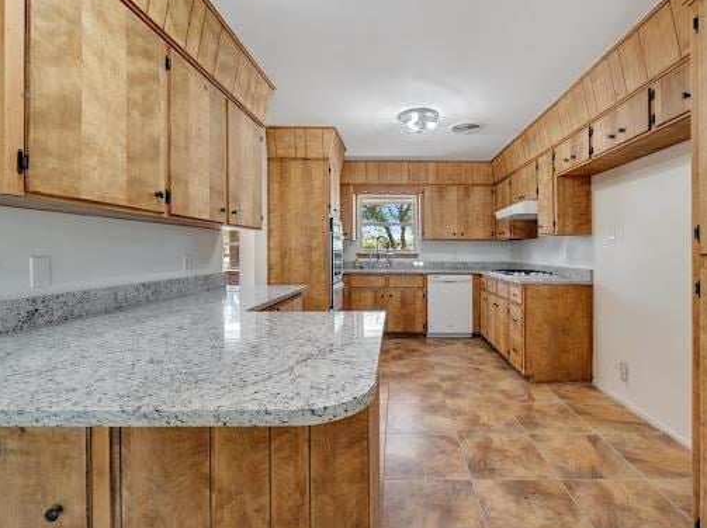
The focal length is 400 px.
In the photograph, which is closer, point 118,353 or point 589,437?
point 118,353

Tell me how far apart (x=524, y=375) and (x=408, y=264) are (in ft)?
8.40

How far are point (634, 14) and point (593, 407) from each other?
8.49 ft

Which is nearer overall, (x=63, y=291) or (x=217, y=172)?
(x=63, y=291)

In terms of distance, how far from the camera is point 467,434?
8.29ft

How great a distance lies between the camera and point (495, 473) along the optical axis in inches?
82.0

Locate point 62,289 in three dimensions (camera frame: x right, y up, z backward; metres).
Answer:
(-1.13, -0.10, -1.59)

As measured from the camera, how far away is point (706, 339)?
4.49 ft

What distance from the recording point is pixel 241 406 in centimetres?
67

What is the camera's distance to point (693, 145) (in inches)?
55.6

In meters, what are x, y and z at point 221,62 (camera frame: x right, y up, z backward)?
(-0.74, 1.13, -2.24)

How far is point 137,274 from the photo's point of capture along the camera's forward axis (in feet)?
6.74

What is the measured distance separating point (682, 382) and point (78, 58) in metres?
3.38

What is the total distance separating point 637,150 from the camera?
2556mm

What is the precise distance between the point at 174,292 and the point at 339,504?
6.14 ft

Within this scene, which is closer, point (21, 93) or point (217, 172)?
point (21, 93)

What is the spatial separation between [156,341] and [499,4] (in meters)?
2.20

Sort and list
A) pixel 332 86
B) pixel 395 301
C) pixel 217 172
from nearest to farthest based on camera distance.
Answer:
pixel 217 172, pixel 332 86, pixel 395 301

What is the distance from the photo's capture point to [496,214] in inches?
197

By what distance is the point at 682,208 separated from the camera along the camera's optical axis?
2.32 m

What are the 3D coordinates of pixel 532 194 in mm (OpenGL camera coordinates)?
(1868, 727, -4038)

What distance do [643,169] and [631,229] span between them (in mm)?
432

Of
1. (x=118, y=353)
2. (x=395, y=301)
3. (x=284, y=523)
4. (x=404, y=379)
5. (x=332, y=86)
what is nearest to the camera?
(x=284, y=523)
